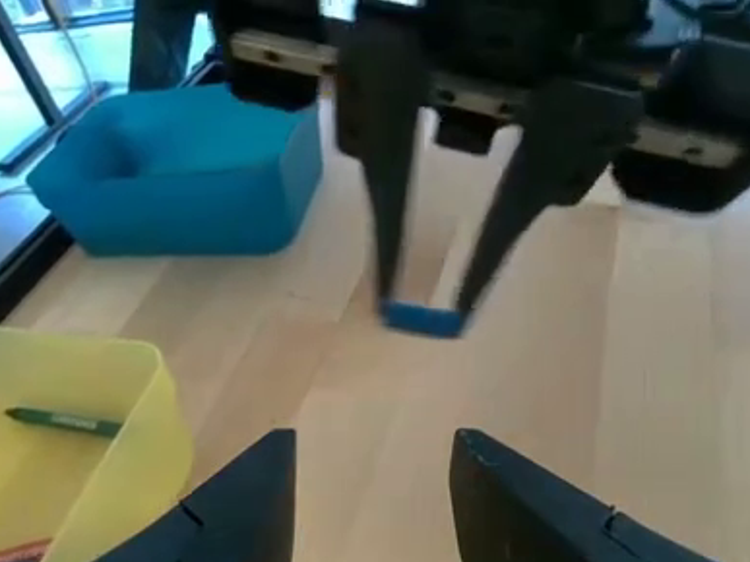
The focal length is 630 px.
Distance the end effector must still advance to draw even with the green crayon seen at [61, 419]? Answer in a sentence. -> In the pointing direction, the distance still to close between the jaws and the green crayon seen at [61, 419] is 21.8 centimeters.
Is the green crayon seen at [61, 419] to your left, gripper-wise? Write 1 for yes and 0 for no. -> 1
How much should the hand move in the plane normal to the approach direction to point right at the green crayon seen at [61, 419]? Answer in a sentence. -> In the gripper's frame, pointing the fingers straight at the green crayon seen at [61, 419] calls for a shift of 15.6 centimeters left and 9.8 centimeters down.
